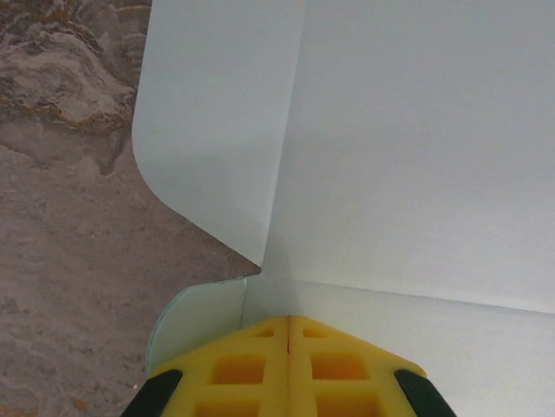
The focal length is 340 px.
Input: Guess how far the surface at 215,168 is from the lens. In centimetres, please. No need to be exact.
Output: About 9 centimetres
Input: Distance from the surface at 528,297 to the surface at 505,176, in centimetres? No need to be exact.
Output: About 4 centimetres
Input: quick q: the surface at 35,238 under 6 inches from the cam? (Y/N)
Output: Y
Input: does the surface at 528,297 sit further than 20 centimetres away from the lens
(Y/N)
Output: N
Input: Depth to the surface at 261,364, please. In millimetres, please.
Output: About 70 millimetres
